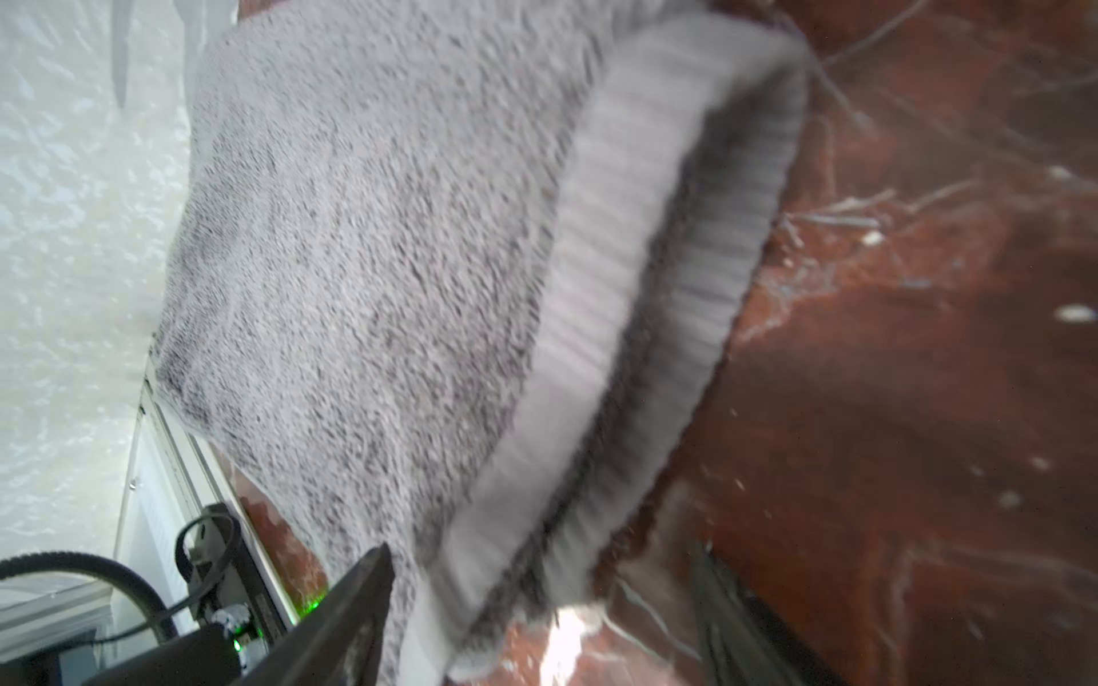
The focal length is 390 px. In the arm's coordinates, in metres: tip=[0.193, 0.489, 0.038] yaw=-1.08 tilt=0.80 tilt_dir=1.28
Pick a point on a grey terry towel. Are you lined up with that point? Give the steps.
Grey terry towel: pixel (379, 275)
Going straight down, the gripper lands at: (530, 567)
Error right in the picture ≈ -0.047 m
Error up in the picture ≈ 0.072 m
Picture right, in the arm's axes = (cos(yaw), sin(yaw)) = (cos(-1.08), sin(-1.08)) = (0.471, -0.882)
Picture up, in the arm's axes = (-sin(yaw), cos(yaw)) = (0.882, 0.471)
Move = error right * picture right + error up * picture up = -0.047 * (0.471, -0.882) + 0.072 * (0.882, 0.471) = (0.041, 0.075) m
New position = tip + move = (0.193, 0.489) + (0.041, 0.075) = (0.234, 0.564) m
Length of the move = sqrt(0.041^2 + 0.075^2) = 0.085 m
Lined up (within 0.02 m)? 0.085 >= 0.02, so no
